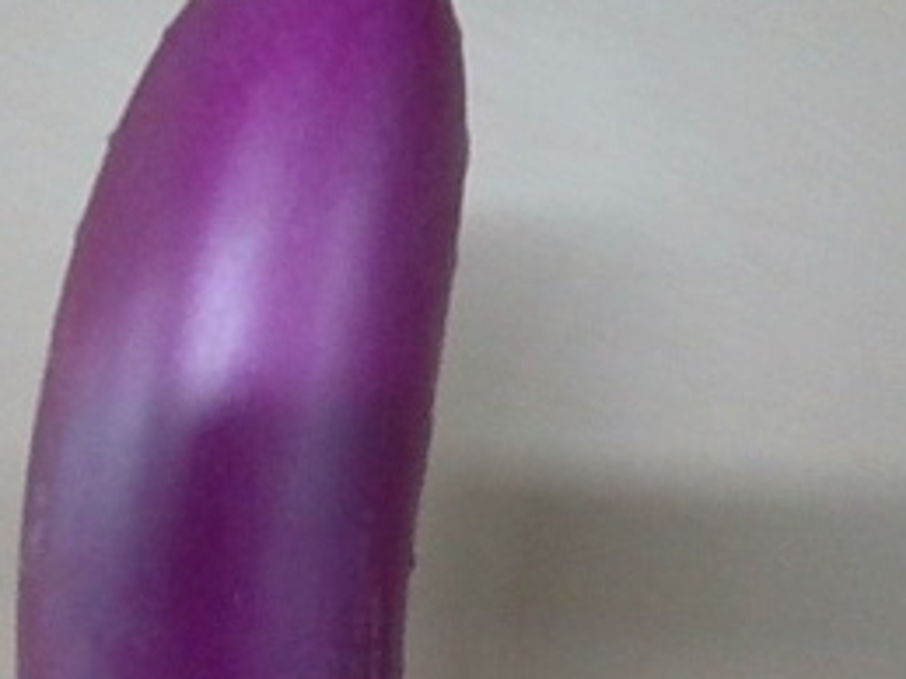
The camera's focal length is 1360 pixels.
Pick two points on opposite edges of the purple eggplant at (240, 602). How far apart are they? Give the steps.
Physical size ~ 3.2 cm
Endpoints: (24, 580), (400, 619)
Size in pixels = sqrt((400 - 24)**2 + (619 - 580)**2) = 378 px
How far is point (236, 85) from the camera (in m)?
0.11
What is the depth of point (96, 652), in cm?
11.1
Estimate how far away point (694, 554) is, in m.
0.27
